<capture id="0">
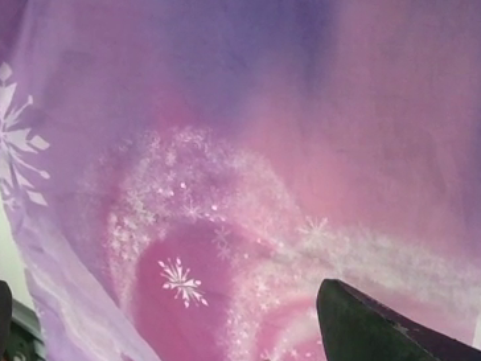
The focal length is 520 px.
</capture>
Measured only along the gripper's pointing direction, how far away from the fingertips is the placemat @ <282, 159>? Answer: 111mm.
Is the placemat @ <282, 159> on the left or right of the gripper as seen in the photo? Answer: Right.
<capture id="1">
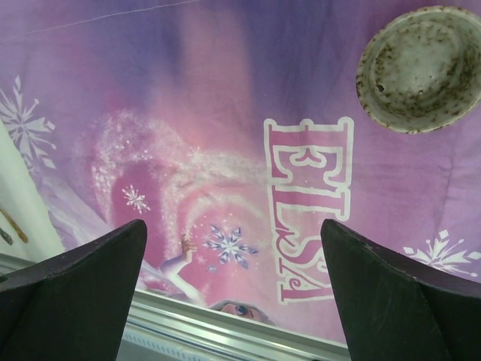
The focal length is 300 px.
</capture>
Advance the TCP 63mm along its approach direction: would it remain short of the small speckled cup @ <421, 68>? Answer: Yes.
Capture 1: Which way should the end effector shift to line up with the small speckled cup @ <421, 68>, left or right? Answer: Right.
